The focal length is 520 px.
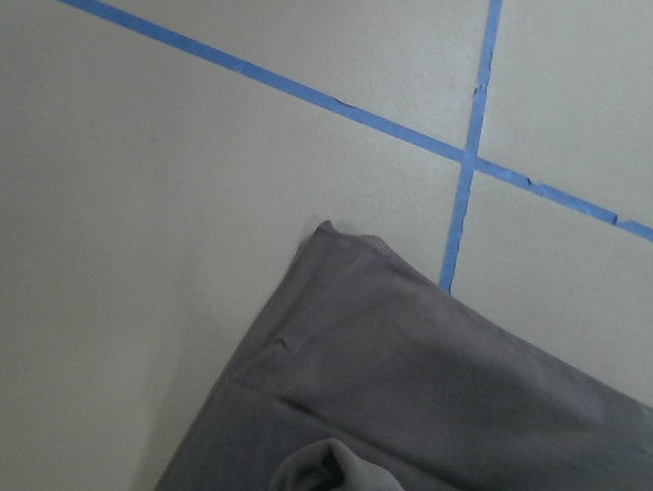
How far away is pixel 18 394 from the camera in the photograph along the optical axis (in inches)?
10.07

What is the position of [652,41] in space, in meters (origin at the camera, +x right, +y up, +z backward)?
(0.281, 0.176, -0.452)

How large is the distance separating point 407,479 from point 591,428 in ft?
0.442

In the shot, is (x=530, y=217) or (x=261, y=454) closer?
(x=261, y=454)

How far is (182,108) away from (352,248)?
13.4cm

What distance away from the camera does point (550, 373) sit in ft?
1.122

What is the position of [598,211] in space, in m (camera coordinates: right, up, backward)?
(0.201, 0.025, -0.388)

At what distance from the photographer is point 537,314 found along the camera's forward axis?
0.352 metres

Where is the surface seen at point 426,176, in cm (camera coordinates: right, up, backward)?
(6.8, 4.6, -35.2)

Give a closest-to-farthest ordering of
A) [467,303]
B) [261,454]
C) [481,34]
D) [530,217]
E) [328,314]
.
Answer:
[261,454] → [328,314] → [467,303] → [530,217] → [481,34]

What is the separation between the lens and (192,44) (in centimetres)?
32.8

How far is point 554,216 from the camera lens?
0.376 meters

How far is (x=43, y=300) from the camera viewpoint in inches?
10.59

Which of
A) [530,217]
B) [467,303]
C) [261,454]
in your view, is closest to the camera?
[261,454]

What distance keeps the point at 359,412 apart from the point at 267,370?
0.059 m

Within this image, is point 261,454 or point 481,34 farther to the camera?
point 481,34

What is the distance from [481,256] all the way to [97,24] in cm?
28.2

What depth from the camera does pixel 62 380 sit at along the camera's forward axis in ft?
0.862

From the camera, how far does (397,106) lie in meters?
0.360

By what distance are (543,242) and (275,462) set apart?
0.763ft

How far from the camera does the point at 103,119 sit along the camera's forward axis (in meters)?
0.301

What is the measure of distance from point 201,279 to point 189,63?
0.136 m

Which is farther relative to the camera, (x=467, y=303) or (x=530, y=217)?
(x=530, y=217)
